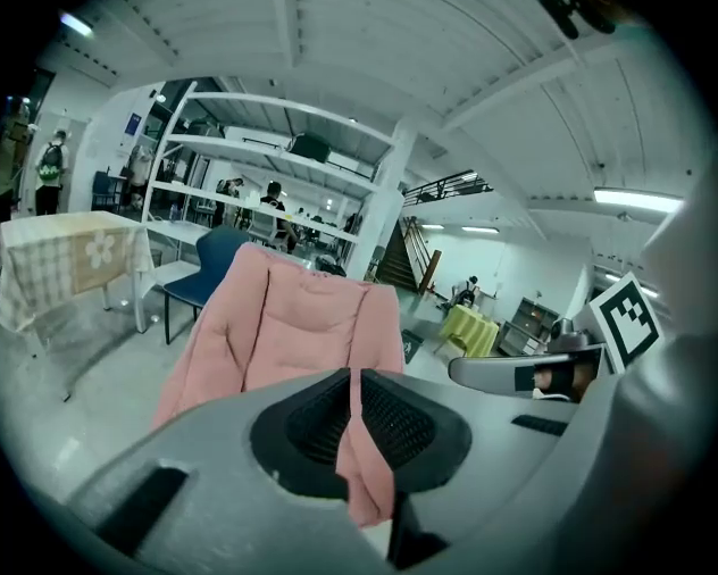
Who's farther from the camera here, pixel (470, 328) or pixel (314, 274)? pixel (470, 328)
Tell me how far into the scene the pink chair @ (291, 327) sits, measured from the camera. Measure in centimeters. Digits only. 57.0
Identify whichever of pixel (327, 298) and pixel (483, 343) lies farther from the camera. pixel (483, 343)
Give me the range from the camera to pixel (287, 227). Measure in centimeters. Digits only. 212.8
